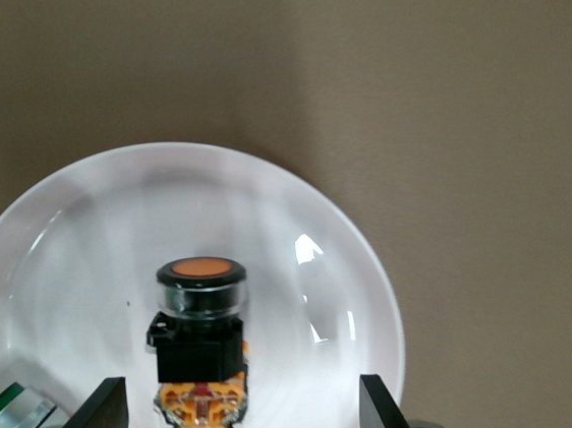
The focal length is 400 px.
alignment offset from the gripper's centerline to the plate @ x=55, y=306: left 8cm, up 3cm
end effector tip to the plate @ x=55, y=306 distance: 9cm
